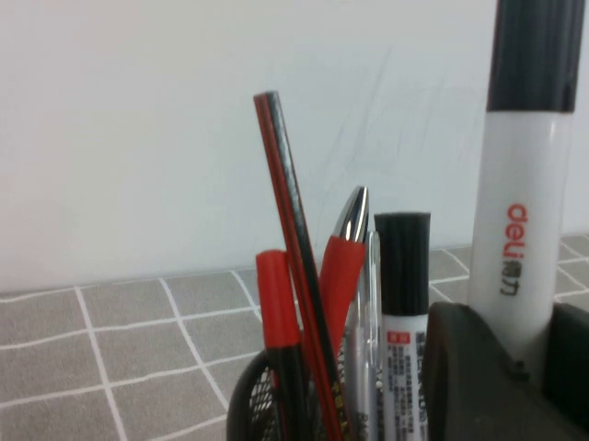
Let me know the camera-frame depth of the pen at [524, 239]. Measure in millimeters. 101 millimetres
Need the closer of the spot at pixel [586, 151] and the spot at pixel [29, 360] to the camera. the spot at pixel [29, 360]
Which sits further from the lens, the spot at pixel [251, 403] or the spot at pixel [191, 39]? the spot at pixel [191, 39]
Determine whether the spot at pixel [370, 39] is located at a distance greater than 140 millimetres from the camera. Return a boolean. true
